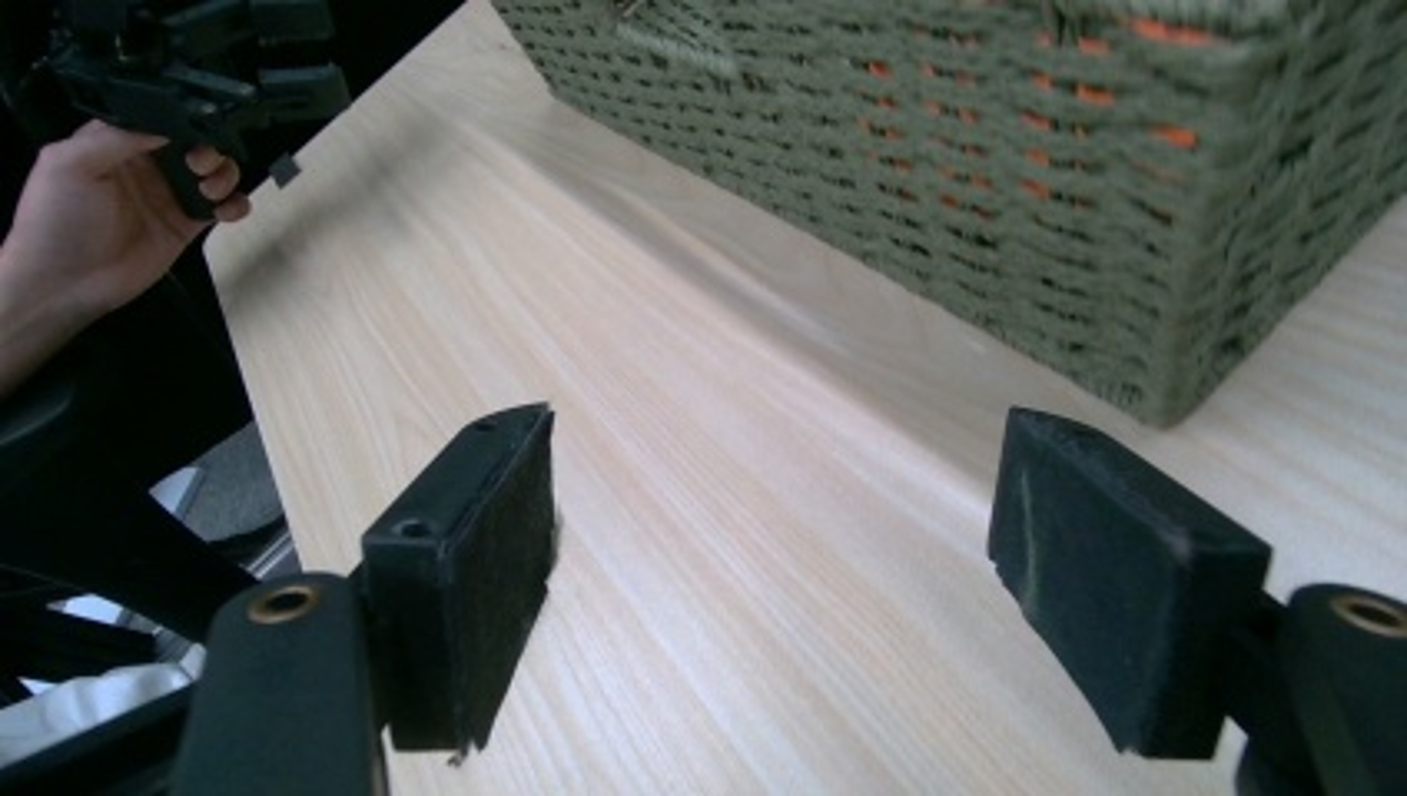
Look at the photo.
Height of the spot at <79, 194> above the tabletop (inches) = 4.1
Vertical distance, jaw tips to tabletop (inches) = 4.3
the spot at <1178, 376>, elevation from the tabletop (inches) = 1.0
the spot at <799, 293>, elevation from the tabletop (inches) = 0.0
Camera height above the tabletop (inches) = 7.9
